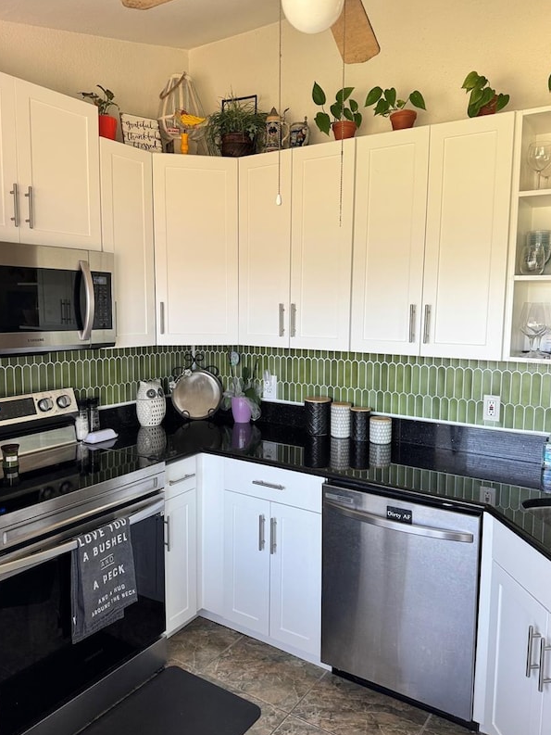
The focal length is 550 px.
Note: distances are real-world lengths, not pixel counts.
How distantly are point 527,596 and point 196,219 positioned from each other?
2.14 metres

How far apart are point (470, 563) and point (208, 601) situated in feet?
4.39

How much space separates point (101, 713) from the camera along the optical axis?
7.09 feet

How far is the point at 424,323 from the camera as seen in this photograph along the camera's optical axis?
231 cm

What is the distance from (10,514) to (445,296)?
180 centimetres

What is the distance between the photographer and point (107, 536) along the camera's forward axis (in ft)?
6.78

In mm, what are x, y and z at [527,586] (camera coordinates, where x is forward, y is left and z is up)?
(1675, -771, -668)

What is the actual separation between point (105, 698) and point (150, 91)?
9.56 ft

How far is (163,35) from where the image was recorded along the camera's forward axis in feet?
9.38

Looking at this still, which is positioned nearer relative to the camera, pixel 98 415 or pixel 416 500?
pixel 416 500

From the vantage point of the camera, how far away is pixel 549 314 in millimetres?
2238

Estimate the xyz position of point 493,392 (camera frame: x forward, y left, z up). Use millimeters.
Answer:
(2465, -983, -112)

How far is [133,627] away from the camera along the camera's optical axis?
7.39 feet

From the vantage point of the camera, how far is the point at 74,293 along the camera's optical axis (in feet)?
7.32

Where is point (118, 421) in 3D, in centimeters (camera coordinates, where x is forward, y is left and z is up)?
(291, 83, -28)

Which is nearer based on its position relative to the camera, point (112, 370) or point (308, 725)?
point (308, 725)

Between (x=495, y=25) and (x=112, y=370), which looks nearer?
(x=495, y=25)

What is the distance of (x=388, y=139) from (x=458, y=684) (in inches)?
85.4

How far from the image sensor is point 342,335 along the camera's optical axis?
8.30ft

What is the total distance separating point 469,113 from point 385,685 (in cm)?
231

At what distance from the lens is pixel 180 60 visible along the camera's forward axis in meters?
3.11
